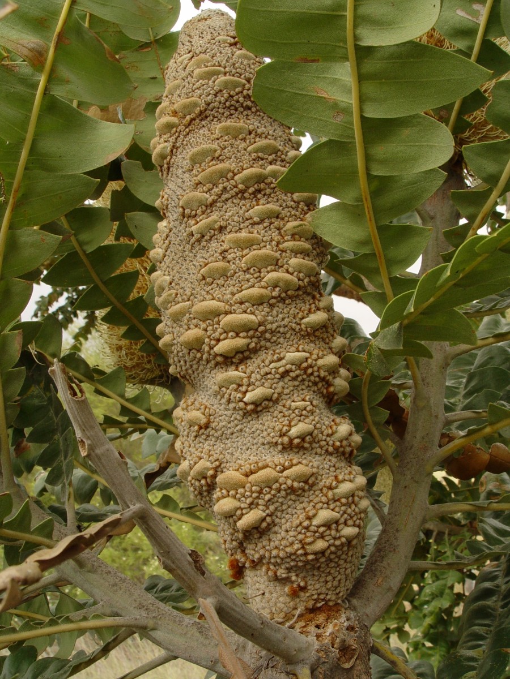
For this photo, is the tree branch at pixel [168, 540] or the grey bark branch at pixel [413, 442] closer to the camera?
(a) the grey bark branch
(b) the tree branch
(b)
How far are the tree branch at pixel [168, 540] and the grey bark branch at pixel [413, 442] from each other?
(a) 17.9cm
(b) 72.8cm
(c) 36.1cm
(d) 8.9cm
(a)
